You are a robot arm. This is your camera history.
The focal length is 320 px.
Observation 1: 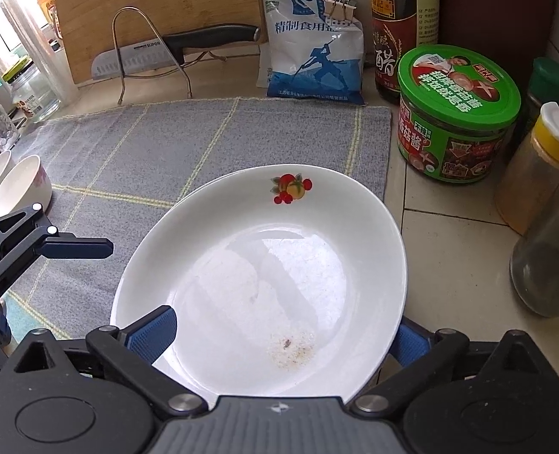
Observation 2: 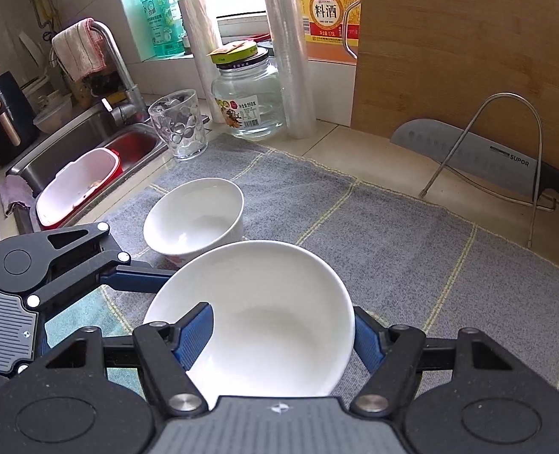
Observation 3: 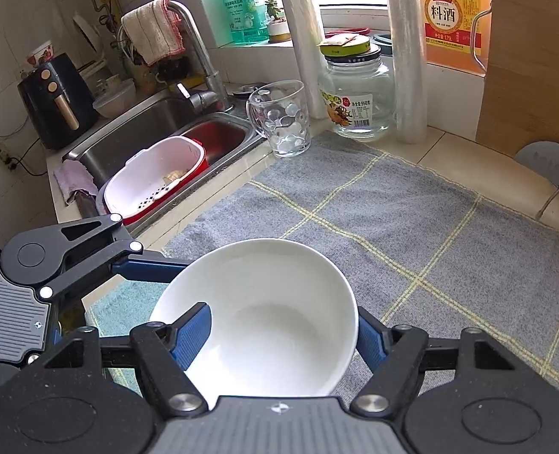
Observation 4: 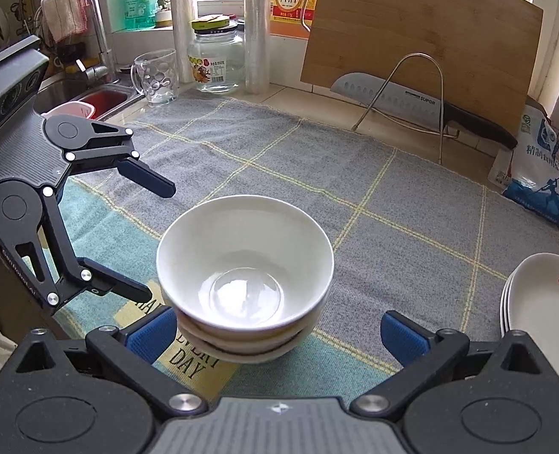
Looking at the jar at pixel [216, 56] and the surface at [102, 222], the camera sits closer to the surface at [102, 222].
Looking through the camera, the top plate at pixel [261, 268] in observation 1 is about 17 centimeters away.
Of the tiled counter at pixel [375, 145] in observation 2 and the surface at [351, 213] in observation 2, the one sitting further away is the tiled counter at pixel [375, 145] in observation 2.
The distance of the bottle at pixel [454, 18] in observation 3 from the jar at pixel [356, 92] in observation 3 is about 18 centimeters.
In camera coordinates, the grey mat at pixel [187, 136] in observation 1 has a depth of 34 centimeters.
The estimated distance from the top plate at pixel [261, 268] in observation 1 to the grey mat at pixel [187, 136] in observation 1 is 23 centimeters.
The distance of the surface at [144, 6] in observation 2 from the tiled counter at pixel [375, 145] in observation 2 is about 69 centimeters.
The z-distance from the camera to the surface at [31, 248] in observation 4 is 14 centimeters.
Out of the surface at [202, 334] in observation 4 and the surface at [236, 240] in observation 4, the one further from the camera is the surface at [236, 240] in observation 4.
